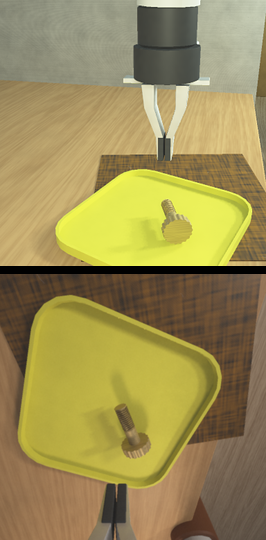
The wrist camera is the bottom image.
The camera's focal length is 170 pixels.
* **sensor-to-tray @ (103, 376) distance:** 20.5 cm
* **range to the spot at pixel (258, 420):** 110.4 cm
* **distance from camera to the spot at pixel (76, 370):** 20.1 cm
